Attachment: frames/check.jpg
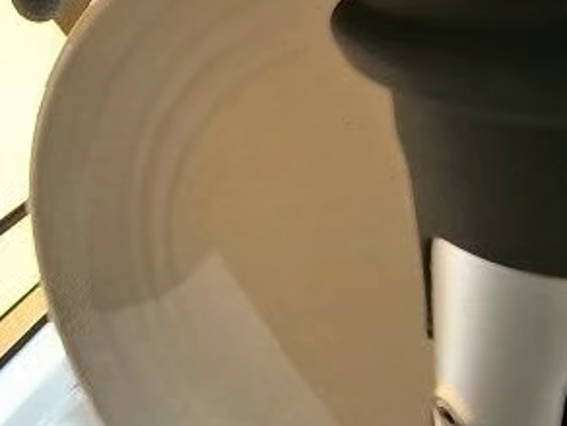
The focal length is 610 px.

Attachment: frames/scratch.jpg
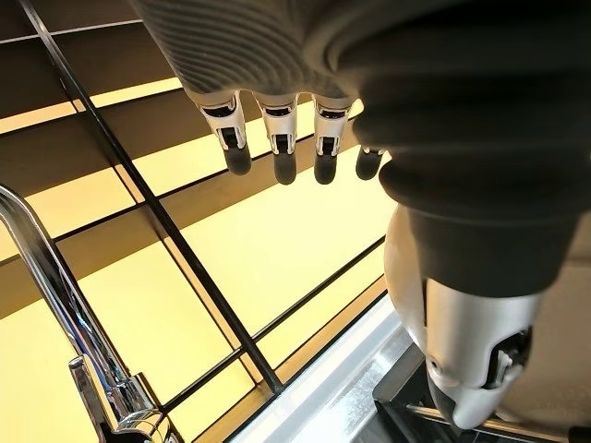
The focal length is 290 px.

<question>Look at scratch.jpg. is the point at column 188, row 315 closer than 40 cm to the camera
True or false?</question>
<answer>False</answer>
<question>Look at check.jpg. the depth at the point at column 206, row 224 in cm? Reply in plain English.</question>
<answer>Depth: 17.2 cm.</answer>
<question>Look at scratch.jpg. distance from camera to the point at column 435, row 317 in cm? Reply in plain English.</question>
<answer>Approximately 7.5 cm.</answer>
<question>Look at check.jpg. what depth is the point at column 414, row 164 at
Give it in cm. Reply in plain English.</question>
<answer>It's about 7.4 cm away.</answer>
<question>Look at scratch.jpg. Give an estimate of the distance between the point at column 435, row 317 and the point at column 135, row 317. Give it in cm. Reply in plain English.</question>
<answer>Straight line: 72.1 cm.</answer>
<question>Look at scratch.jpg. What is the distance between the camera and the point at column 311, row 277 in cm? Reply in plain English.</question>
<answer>Around 85.9 cm.</answer>
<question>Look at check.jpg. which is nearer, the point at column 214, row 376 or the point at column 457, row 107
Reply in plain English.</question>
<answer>The point at column 457, row 107 is the nearer one.</answer>
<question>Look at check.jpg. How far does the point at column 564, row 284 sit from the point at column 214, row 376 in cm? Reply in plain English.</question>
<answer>Around 13.0 cm, point to point.</answer>
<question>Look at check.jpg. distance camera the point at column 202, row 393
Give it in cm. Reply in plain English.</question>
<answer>Around 18.3 cm.</answer>
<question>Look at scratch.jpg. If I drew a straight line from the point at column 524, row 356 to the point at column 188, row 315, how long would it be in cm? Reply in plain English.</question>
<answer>Straight line: 72.1 cm.</answer>
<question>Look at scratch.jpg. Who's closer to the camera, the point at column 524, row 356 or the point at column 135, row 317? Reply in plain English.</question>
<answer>The point at column 524, row 356 is closest.</answer>
